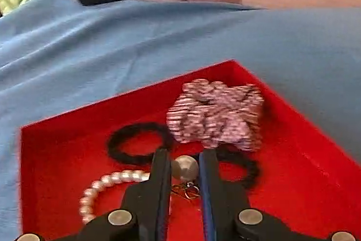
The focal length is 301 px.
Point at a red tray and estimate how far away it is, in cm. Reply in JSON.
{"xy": [51, 145], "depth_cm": 27.8}
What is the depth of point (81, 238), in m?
0.069
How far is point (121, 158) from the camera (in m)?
0.251
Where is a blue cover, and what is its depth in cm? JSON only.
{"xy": [334, 57], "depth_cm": 36.7}
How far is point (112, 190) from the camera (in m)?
0.232
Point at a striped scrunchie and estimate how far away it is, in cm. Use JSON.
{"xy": [217, 116], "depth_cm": 25.2}
